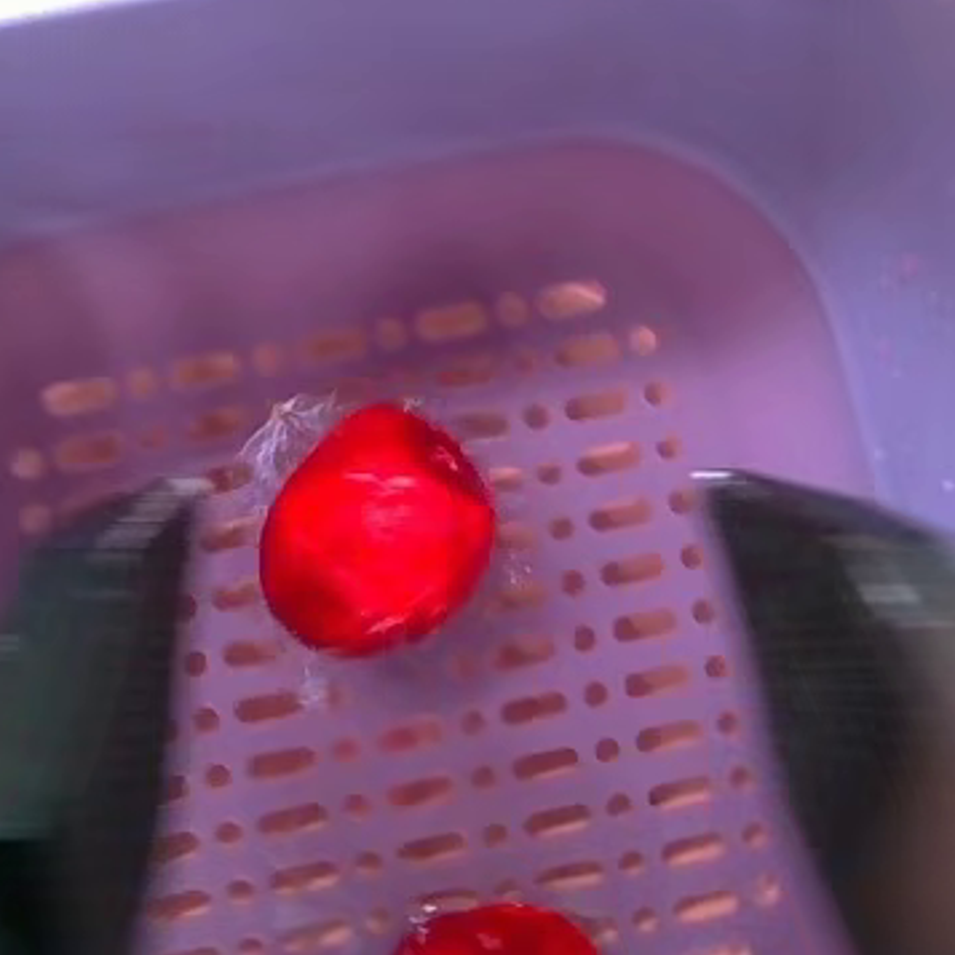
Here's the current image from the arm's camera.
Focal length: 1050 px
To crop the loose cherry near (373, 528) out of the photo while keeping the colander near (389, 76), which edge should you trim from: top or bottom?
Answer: Bottom
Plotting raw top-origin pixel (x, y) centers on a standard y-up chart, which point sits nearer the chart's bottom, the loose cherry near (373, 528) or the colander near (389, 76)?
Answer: The colander
